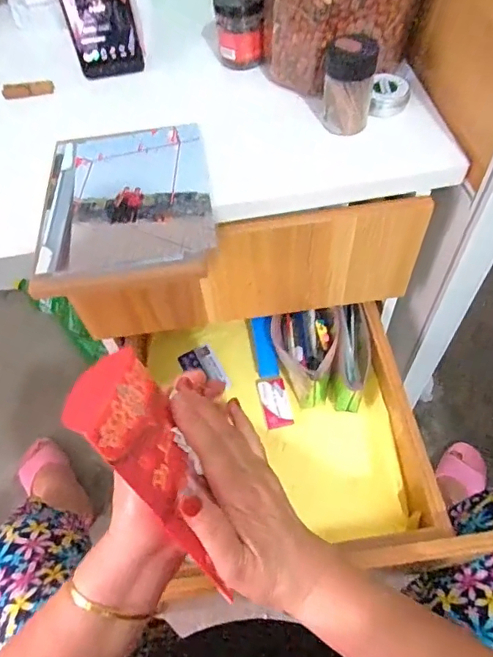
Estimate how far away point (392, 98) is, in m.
0.51
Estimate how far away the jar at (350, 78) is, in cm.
49.8
